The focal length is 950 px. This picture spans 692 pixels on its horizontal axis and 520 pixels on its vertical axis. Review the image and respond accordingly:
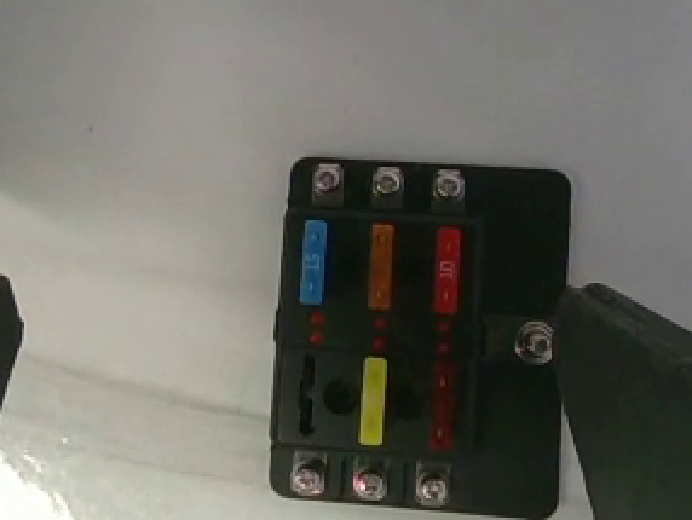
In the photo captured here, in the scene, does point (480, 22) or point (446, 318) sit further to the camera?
point (480, 22)

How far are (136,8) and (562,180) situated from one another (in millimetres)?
120

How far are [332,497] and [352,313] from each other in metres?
0.047

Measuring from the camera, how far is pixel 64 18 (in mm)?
251

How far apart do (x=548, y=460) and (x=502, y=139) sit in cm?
8.0

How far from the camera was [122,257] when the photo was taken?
248 mm

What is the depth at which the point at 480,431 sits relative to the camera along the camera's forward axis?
23.5cm

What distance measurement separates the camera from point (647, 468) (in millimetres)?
118

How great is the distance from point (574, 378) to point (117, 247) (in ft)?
0.459

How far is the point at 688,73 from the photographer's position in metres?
0.239

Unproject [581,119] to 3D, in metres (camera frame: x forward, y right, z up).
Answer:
(0.241, 0.059, 0.036)

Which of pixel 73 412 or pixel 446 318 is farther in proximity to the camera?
pixel 73 412

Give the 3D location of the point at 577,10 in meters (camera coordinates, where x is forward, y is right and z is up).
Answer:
(0.242, 0.059, 0.064)

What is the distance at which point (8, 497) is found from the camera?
0.247 metres

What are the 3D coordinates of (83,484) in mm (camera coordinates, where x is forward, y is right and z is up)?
(246, -68, -58)

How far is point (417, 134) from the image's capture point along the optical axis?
243mm

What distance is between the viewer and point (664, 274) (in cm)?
23.8

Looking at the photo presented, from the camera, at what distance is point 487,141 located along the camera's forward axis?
0.242 m

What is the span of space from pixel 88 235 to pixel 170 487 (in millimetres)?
68

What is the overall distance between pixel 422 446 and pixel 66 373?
95 mm

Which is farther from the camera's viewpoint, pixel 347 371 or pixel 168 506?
pixel 168 506
